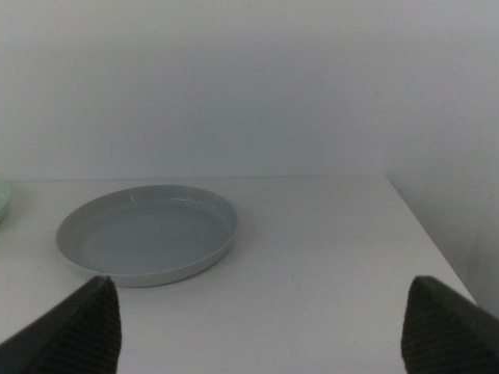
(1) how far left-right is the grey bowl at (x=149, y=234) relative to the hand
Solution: 102 millimetres left.
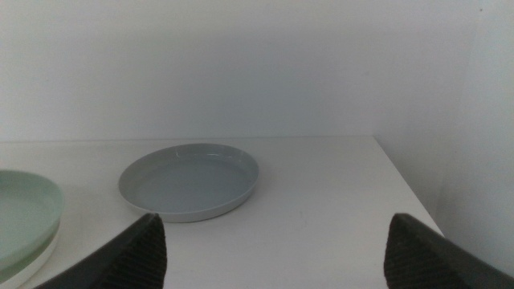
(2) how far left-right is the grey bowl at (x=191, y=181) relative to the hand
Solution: 98 millimetres left.
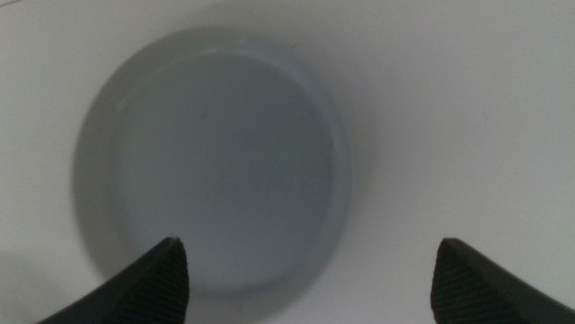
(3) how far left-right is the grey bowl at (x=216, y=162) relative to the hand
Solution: 53 millimetres left.
